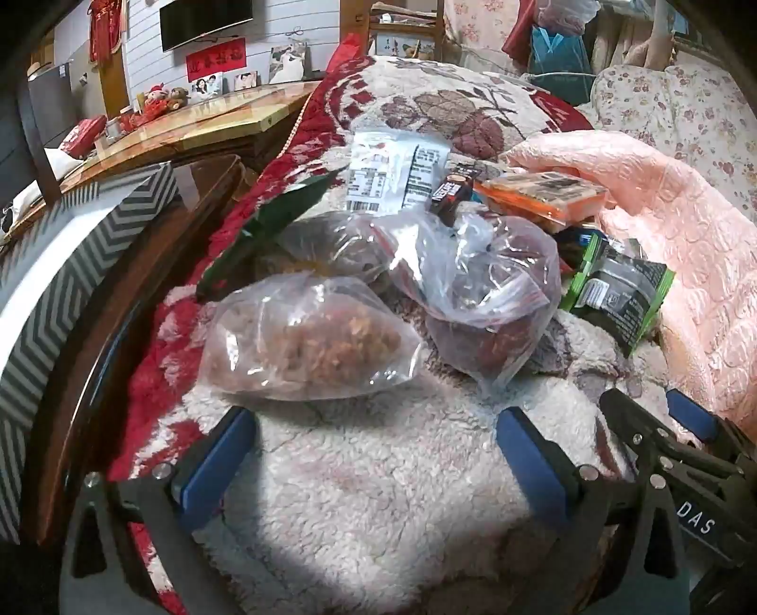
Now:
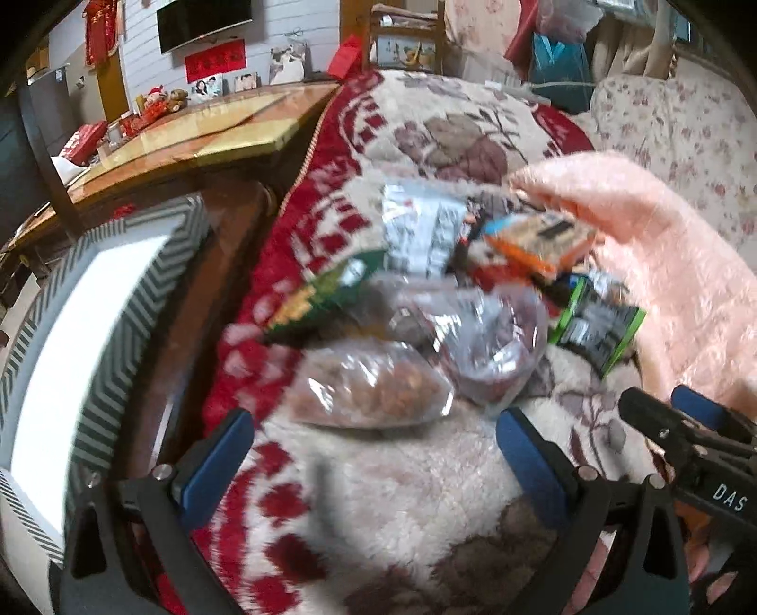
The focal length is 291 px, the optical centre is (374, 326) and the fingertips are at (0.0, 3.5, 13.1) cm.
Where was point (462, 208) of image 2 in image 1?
[444, 151]
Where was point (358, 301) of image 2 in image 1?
[292, 224]
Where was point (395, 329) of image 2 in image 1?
[347, 266]
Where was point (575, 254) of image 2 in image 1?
[584, 207]
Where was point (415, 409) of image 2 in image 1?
[357, 369]
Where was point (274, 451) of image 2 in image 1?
[190, 431]
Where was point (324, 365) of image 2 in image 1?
[238, 307]
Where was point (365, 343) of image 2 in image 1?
[295, 277]
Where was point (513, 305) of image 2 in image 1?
[513, 233]
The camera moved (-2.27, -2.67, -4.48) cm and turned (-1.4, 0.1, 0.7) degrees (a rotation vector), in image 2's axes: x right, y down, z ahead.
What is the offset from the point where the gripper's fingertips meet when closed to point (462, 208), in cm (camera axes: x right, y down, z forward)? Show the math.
Match in image 1: (444, 151)
Lens distortion: too large to triangulate
Depth by eye ≈ 19.6 cm
Right of the camera ≈ 6.5 cm
Down from the camera ≈ -8.7 cm
From the fingertips = (right, down, depth) - fingertips = (6.5, -8.7, 19.6) - (0.0, 3.5, 13.1) = (6.5, -12.2, 6.5) cm
Would closing now pinch that exact spot? no
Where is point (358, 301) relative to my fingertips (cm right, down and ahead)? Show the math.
Match in image 1: (292, 224)
Lens distortion: small
Without the rotation = (292, 224) rotated by (1.4, -0.1, -0.7) degrees = (289, 217)
Disparity in y = 217 - 301 = -84 px
Pixels from centre = 217 - 326 = -109 px
Depth = (focal length * move down - pixels from centre * move ahead) / disparity = (291 * (-2.67) - (-109) * (-4.48)) / (-84) = (-776.97 - 488.32) / (-84) = -1265.29 / (-84) = 15.1 cm
Right of the camera = (x - centre x) * depth / focal length = (358 - 374) * 15.1 / 291 = -0.8 cm
Down from the camera = (y - centre y) * depth / focal length = (301 - 326) * 15.1 / 291 = -1.3 cm
From the fingertips = (right, down, depth) - fingertips = (-0.8, -1.3, 15.1) - (0.0, 3.5, 13.1) = (-0.8, -4.8, 2.0) cm
Would closing now pinch that exact spot? no
